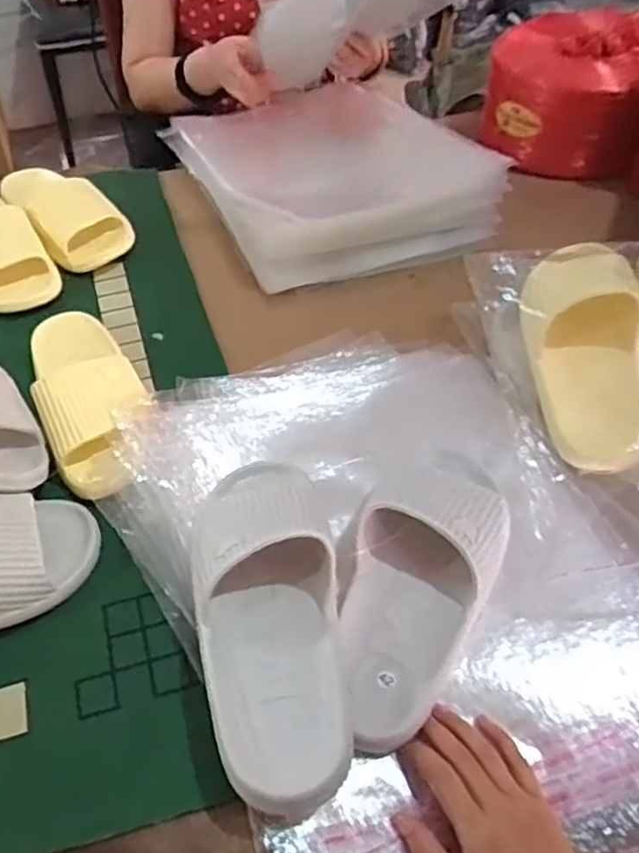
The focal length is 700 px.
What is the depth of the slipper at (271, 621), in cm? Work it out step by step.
Edges: (255, 463), (289, 822)
Real size across the line of sight ≈ 26.4 cm
Size in pixels = √((289 − 255)² + (822 − 463)²) = 361 px
Depth = focal length × real size ÷ size in pixels = 700 × 26.4 ÷ 361 = 51.2 cm
